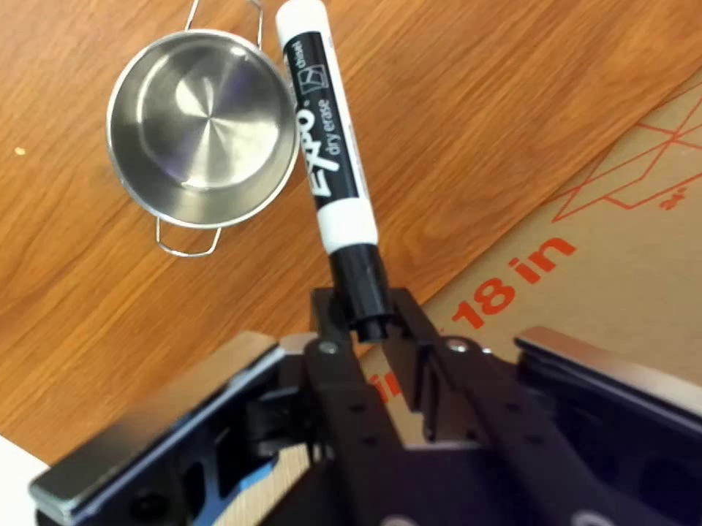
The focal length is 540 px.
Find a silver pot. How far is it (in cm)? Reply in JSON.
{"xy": [202, 128], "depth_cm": 32.3}
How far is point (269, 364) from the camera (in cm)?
11.7
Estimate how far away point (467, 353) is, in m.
0.127
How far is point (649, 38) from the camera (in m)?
0.317
